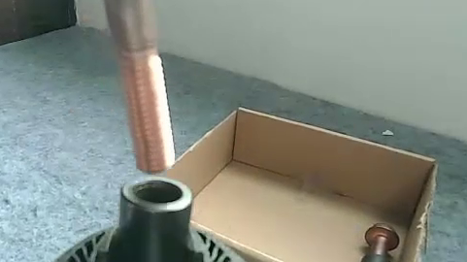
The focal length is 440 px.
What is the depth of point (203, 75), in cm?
56.1
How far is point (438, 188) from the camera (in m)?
0.354
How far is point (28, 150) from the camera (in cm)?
41.1
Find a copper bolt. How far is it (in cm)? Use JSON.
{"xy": [382, 236], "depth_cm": 28.5}
